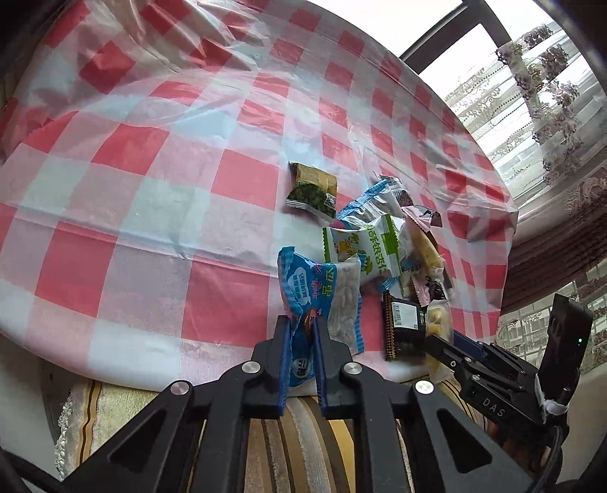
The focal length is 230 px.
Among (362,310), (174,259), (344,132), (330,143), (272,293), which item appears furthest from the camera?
(344,132)

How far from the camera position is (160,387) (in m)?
0.10

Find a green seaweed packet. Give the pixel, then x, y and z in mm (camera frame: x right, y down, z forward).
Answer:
[313, 192], at (12, -62, 200)

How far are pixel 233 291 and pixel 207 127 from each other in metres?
0.16

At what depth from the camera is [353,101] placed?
0.36m

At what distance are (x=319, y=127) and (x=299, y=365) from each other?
30.4 cm

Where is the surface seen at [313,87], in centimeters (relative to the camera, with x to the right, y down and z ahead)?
(2.4, -30.3, 32.4)

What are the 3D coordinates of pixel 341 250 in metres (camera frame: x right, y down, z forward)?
(0.033, -0.010, 0.185)

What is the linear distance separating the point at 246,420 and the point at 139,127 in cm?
23.5

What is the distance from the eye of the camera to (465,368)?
13.5 centimetres

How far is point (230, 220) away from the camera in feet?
0.56

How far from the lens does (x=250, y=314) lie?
152mm

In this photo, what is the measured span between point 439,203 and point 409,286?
0.30m

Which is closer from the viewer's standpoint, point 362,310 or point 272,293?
point 272,293

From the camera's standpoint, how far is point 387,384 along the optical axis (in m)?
0.07

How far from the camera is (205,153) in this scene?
18.0 cm

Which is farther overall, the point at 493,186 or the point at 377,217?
the point at 493,186

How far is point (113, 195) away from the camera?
12.6cm
